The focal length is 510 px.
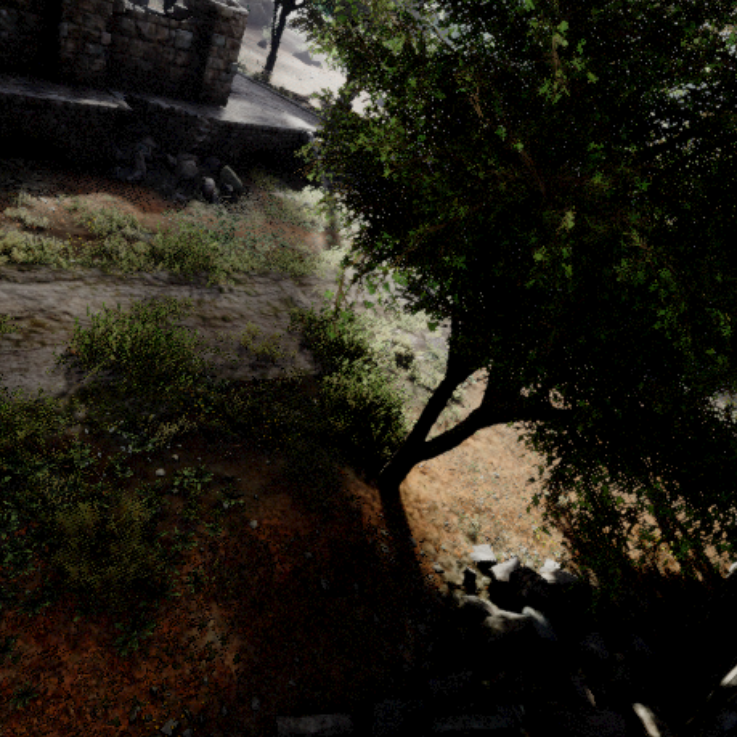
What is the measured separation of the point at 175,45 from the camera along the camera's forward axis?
1426cm

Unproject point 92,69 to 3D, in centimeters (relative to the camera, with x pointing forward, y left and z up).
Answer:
(1247, 723, 780)

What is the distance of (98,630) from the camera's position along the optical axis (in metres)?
4.59

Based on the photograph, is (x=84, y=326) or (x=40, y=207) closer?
(x=84, y=326)

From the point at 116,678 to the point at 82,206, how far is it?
9.69 metres

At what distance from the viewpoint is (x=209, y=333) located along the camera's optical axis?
8.96 meters

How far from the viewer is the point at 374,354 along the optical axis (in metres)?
10.8

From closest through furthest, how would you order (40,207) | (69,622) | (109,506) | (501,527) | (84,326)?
(69,622), (109,506), (84,326), (501,527), (40,207)

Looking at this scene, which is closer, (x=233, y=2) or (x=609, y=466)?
(x=609, y=466)

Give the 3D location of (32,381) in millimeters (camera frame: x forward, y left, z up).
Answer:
(6232, 4345, -170)

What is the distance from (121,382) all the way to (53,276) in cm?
296

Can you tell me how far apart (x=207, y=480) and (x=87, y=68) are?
12148 mm

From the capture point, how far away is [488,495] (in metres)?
8.89

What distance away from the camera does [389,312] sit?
13.0 metres

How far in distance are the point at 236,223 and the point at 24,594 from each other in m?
10.7

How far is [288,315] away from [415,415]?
132 inches

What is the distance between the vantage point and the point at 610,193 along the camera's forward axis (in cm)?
329

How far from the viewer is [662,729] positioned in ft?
19.0

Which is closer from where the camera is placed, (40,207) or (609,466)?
(609,466)

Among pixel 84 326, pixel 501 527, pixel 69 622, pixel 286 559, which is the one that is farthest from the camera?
pixel 501 527

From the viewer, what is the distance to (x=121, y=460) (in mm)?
6048

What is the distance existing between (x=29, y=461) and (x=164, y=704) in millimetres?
2930

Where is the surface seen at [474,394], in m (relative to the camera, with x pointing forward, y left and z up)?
(11.62, -2.27, -0.55)
